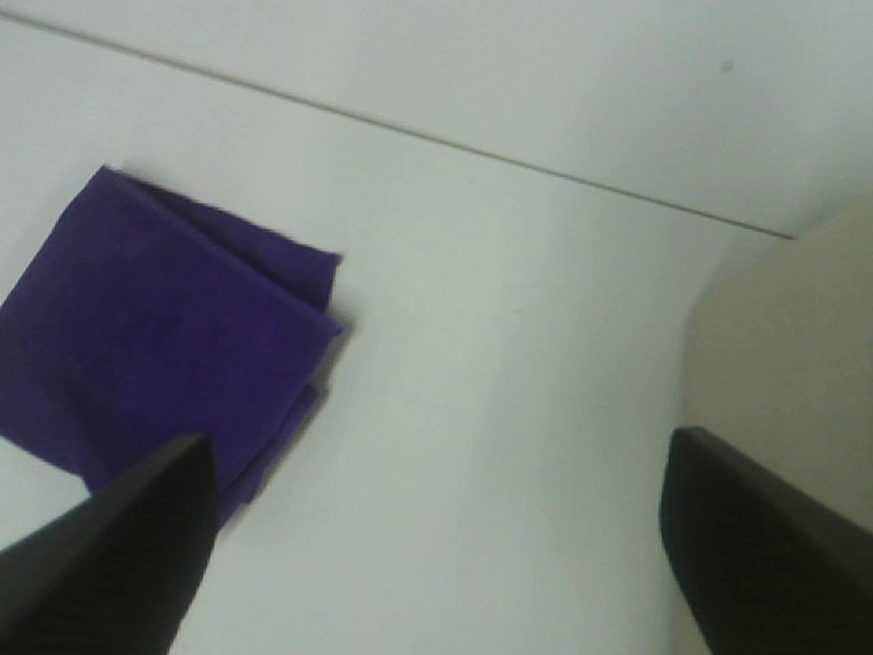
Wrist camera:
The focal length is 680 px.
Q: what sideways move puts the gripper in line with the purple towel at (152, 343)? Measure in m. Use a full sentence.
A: For the fingers to line up with the purple towel at (152, 343), the hand should shift 0.145 meters left.
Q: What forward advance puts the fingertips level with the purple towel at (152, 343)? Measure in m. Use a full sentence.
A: In the pointing direction, the distance still to close between the jaws and the purple towel at (152, 343) is 0.232 meters.
